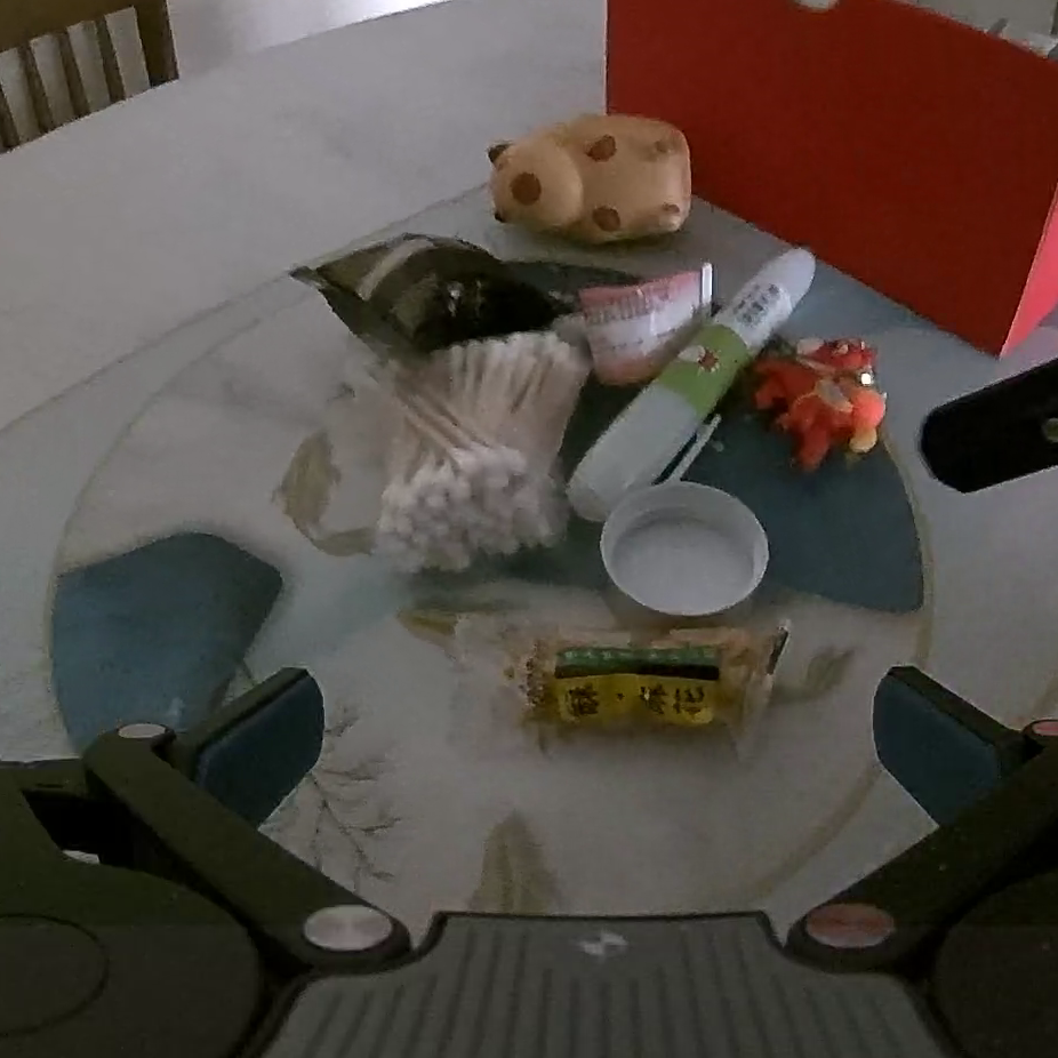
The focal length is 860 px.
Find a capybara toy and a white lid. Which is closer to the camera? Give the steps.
Capybara toy: pixel (593, 179), depth ≈ 29.6 cm
White lid: pixel (684, 551), depth ≈ 20.9 cm
Depths: 20.9 < 29.6
Closer: white lid
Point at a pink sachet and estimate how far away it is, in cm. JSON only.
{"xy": [644, 322], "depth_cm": 25.1}
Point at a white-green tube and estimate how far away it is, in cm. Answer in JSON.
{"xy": [702, 385], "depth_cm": 24.1}
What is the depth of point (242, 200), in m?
0.359
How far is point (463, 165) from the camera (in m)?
0.378
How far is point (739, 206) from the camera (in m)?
0.339
